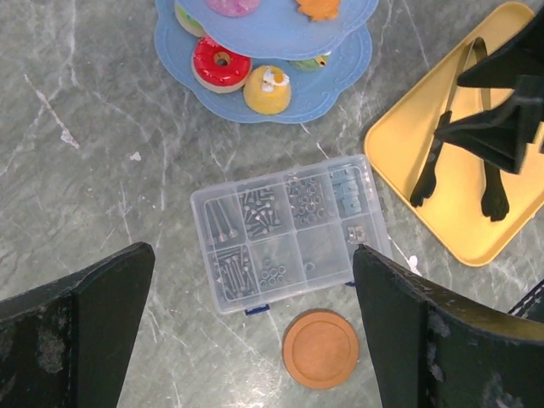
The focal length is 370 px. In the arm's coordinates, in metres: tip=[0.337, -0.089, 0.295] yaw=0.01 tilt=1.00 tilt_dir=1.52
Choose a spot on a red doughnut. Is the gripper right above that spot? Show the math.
Red doughnut: at (220, 67)
Spot straight below the gripper: (239, 248)
Offset right in the picture: about -0.024 m
Offset up in the picture: about 0.199 m
Picture right, in the arm's axes = (cos(yaw), sin(yaw)) = (cos(0.01), sin(0.01)) = (1.000, 0.010)
Picture up, in the arm's axes = (-sin(yaw), cos(yaw)) = (-0.010, 1.000)
Move = offset right * picture right + offset up * picture up = -0.024 * (1.000, 0.010) + 0.199 * (-0.010, 1.000) = (-0.026, 0.199) m
Goal = tip + move = (0.337, -0.089) + (-0.026, 0.199) = (0.311, 0.110) m
Distance to move = sqrt((-0.026)^2 + 0.199^2) = 0.201 m
Lined up (within 0.02 m)? 0.201 >= 0.02, so no
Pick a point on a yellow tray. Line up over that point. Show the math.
Yellow tray: at (473, 237)
Spot straight below the gripper: (239, 248)
Offset right in the picture: about 0.294 m
Offset up in the picture: about 0.015 m
Picture right, in the arm's axes = (cos(yaw), sin(yaw)) = (cos(0.01), sin(0.01)) = (1.000, 0.010)
Picture up, in the arm's axes = (-sin(yaw), cos(yaw)) = (-0.010, 1.000)
Move = offset right * picture right + offset up * picture up = 0.294 * (1.000, 0.010) + 0.015 * (-0.010, 1.000) = (0.294, 0.018) m
Goal = tip + move = (0.337, -0.089) + (0.294, 0.018) = (0.631, -0.071) m
Distance to move = sqrt(0.294^2 + 0.018^2) = 0.295 m
Lined up before the move (within 0.02 m)? 0.295 >= 0.02, so no
